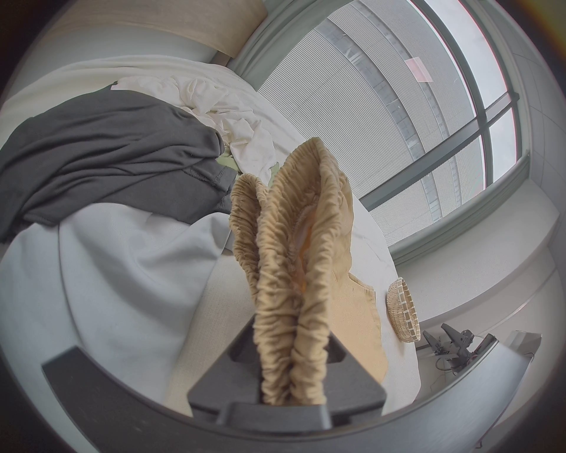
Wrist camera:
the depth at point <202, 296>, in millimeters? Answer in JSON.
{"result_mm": 128}
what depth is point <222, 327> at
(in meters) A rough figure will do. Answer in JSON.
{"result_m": 0.12}
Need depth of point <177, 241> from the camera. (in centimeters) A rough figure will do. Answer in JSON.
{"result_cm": 11}
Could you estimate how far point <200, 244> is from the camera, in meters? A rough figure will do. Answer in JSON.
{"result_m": 0.13}
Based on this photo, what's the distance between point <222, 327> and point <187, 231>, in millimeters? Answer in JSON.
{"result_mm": 96}
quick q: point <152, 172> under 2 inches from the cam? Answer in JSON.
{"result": false}
